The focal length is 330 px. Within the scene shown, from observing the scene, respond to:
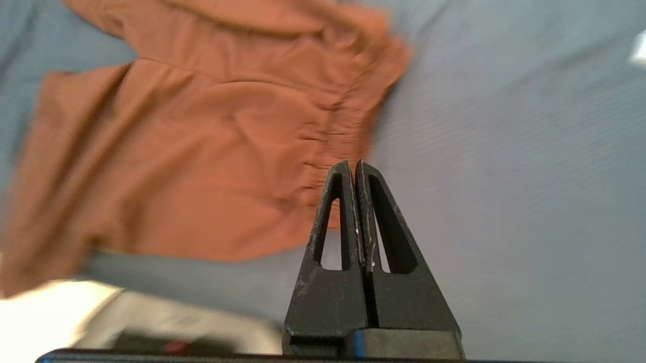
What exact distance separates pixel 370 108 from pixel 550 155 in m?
0.199

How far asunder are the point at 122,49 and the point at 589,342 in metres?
0.671

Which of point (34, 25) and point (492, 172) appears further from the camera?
point (34, 25)

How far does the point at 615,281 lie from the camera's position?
0.332 m

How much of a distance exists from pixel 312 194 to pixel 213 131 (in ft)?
0.455

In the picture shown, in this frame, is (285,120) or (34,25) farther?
(34,25)

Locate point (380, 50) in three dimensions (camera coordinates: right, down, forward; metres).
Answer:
(0.066, -0.155, 0.377)

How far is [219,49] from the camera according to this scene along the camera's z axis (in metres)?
0.404

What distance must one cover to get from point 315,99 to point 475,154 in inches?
7.48

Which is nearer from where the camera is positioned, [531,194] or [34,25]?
[531,194]

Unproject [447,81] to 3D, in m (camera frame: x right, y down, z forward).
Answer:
(0.140, -0.116, 0.368)

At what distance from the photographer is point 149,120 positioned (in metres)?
0.402

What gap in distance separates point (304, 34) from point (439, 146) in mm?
211

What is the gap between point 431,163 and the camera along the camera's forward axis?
0.369m

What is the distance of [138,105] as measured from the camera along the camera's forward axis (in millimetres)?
400

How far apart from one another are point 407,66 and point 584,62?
19.3 cm

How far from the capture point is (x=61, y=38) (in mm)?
463

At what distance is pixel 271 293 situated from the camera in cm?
38.2

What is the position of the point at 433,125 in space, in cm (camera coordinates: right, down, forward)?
(12.5, -6.6, 36.9)

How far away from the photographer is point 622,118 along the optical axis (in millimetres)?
338

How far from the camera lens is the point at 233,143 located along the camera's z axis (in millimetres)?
373
